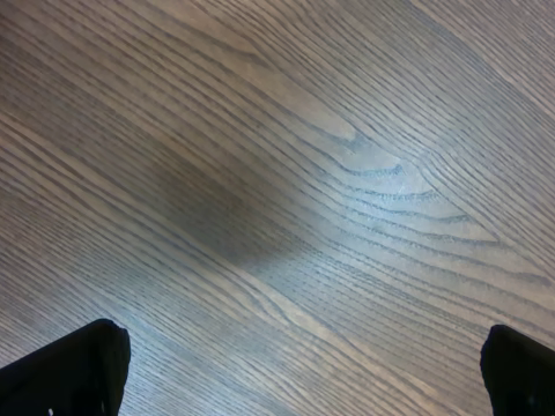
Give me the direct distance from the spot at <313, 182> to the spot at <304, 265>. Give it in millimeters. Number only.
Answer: 59
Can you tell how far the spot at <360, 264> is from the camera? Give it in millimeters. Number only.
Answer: 265
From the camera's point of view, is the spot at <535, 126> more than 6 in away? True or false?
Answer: True.
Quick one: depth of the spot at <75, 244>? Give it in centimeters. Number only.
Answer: 25.9
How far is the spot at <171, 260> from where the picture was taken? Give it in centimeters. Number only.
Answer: 26.2
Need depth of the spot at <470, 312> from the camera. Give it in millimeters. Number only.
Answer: 271
